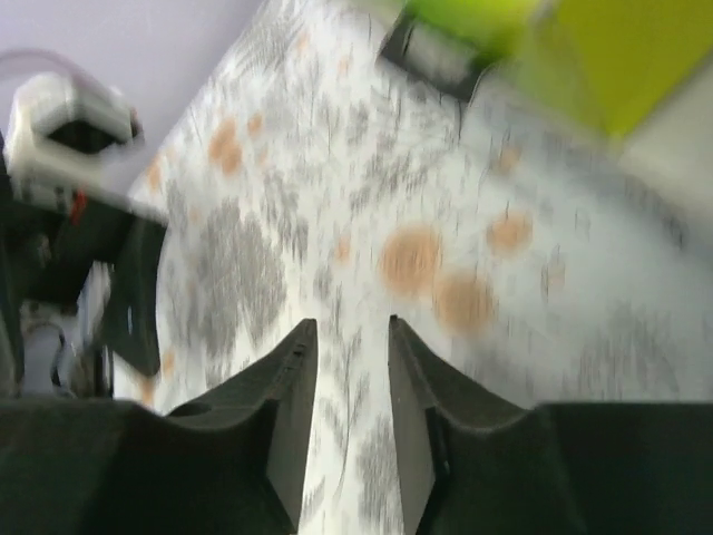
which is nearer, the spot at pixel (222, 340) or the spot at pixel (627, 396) The spot at pixel (627, 396)
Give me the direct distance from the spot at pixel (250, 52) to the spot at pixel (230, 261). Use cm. About 23 centimetres
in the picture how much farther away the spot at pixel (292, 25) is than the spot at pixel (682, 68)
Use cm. About 30 centimetres
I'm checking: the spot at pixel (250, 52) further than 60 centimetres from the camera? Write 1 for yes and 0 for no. 0
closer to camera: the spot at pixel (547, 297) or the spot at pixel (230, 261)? The spot at pixel (547, 297)
